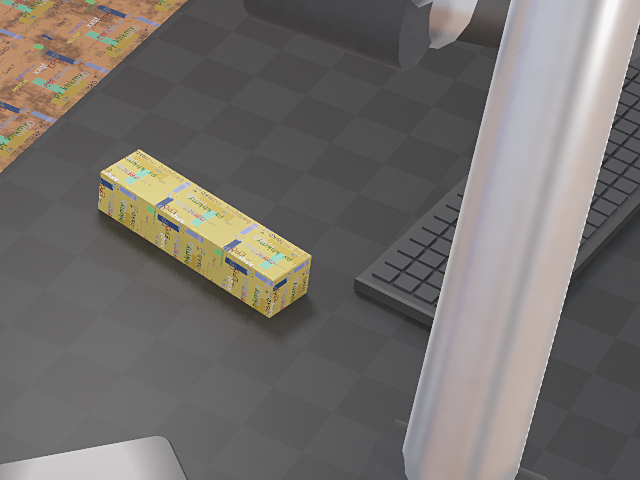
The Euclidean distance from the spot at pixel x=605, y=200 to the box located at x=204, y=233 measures 1.1 ft.
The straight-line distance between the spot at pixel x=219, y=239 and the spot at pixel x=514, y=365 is 1.6 ft.
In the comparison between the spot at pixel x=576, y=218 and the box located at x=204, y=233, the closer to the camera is the spot at pixel x=576, y=218.
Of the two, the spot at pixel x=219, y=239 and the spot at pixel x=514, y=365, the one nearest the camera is the spot at pixel x=514, y=365.
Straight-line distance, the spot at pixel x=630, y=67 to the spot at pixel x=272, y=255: 1.5 ft.
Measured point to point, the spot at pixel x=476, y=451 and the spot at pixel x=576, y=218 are 0.5 ft apart.
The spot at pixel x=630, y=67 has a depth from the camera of 6.9 ft.
